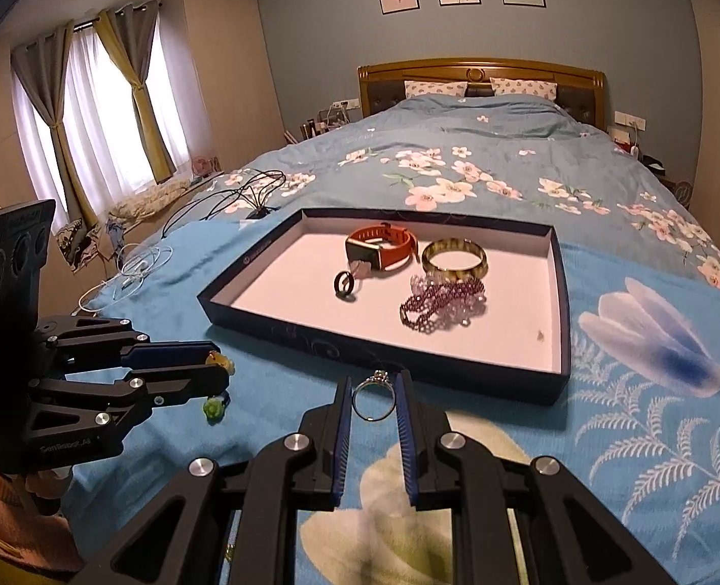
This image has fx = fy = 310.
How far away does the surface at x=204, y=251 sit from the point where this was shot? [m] It's 0.414 metres away.
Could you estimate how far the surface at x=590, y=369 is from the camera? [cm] The camera is 16.7 centimetres from the surface at x=590, y=369.
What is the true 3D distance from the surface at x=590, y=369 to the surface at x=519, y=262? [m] Just about 0.134 metres.
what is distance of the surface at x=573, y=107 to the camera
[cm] Somewhere near 137.6 centimetres.
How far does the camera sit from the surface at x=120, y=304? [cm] 34.3 centimetres or so.
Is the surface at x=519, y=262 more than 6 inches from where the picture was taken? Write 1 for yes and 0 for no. 1
